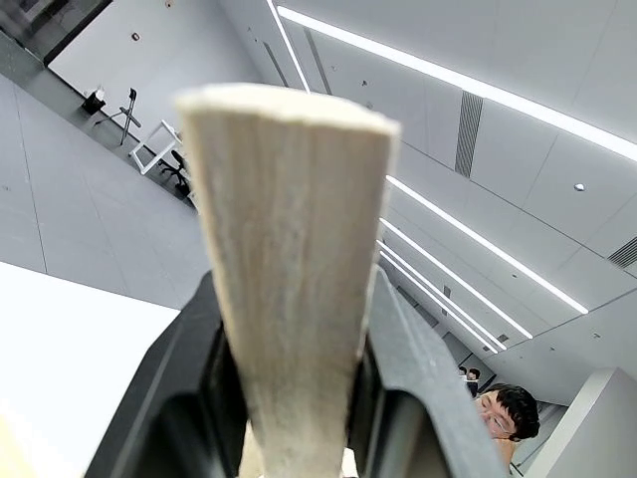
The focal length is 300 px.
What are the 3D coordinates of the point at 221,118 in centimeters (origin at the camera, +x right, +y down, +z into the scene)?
(-1.5, -2.2, 5.2)

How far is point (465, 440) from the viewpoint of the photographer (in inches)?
2.20

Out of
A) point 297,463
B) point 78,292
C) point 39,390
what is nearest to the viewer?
point 297,463

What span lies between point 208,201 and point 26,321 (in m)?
0.39

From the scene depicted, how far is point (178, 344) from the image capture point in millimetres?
63

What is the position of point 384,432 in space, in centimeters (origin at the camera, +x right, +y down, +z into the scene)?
(1.5, 3.7, 6.1)

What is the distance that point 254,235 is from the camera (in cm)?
6.0

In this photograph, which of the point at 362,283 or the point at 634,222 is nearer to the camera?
the point at 362,283

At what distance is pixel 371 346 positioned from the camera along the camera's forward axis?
0.205ft

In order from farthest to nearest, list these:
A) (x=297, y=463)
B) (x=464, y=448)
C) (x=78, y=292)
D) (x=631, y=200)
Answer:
(x=631, y=200) > (x=78, y=292) > (x=297, y=463) > (x=464, y=448)

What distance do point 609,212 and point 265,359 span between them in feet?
9.02

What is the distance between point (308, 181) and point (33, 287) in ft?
1.47

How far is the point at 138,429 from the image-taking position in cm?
5.6

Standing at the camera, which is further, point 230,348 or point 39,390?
point 39,390

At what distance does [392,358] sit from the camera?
0.06 m

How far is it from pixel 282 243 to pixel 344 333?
0.074 feet

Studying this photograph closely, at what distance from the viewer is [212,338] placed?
0.06 metres

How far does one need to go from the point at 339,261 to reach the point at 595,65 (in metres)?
2.22

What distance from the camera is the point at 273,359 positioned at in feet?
0.21

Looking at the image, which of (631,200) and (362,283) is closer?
(362,283)

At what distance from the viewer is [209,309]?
2.68 inches

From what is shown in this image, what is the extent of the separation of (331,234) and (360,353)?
2.6cm

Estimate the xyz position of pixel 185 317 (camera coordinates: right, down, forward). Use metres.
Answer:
(-0.028, 0.016, 0.067)
